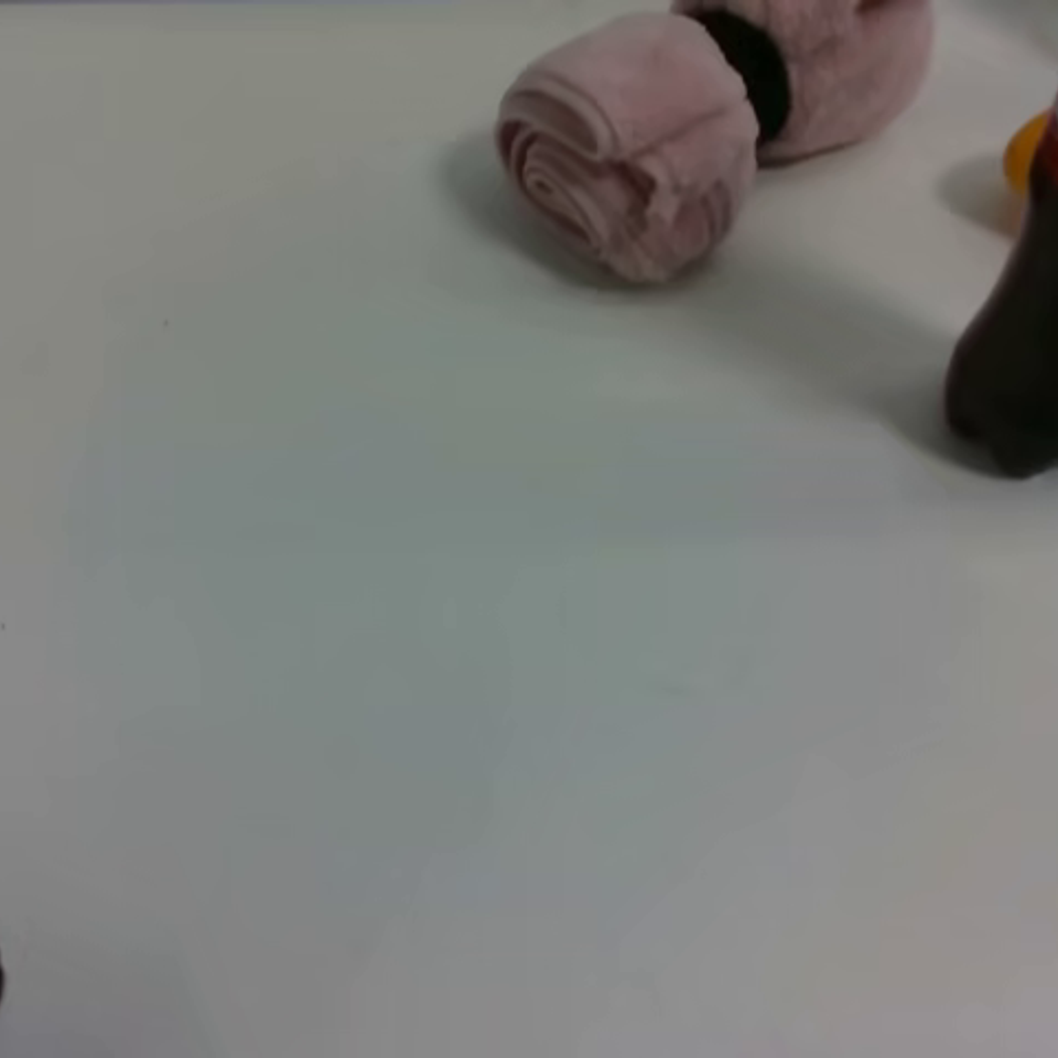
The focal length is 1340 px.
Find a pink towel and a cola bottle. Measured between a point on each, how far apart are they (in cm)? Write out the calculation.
Pink towel: pixel (624, 133), depth ~ 45.7 cm
Cola bottle: pixel (1052, 364), depth ~ 42.0 cm
Difference in the image plane ~ 15.3 cm
Depth difference = 45.7 - 42.0 = 3.7 cm
Total distance = sqrt(difference in the image plane**2 + depth difference**2) = sqrt(15.3**2 + 3.7**2) = 15.7 cm
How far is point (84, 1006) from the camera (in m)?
0.350
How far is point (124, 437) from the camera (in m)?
0.472
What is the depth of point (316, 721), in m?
0.400
